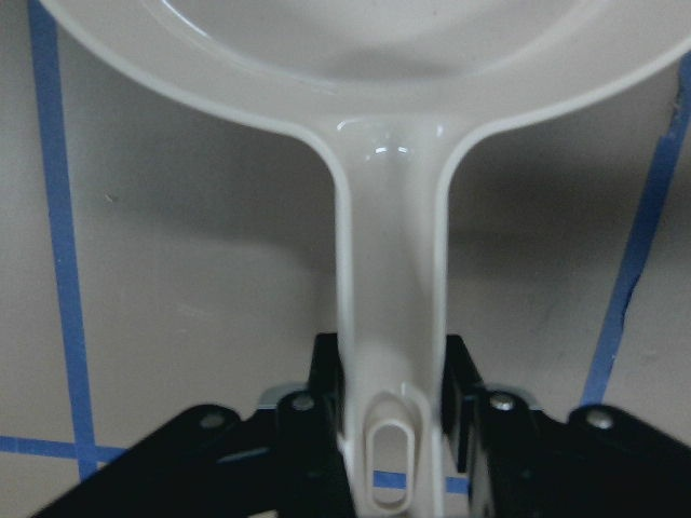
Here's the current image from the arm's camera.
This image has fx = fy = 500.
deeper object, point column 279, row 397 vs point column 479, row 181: Point column 479, row 181
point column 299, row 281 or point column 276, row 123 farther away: Point column 299, row 281
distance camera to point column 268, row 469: 0.097 m
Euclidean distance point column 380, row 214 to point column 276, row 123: 0.042 m
